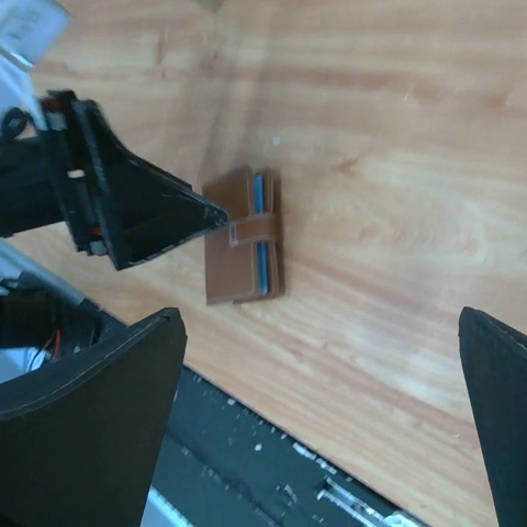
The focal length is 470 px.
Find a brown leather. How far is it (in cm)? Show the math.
Position in the image: (234, 280)
Edges: (240, 167), (245, 300)
Span in the image = sqrt((245 - 240)^2 + (300 - 167)^2) = 133 px
Actual span ≈ 10.6 cm
Distance = focal length * actual span / span in the image = 470 * 10.6 / 133 = 37.5 cm
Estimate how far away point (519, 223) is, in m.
0.27
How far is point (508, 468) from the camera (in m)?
0.10
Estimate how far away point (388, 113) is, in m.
0.33
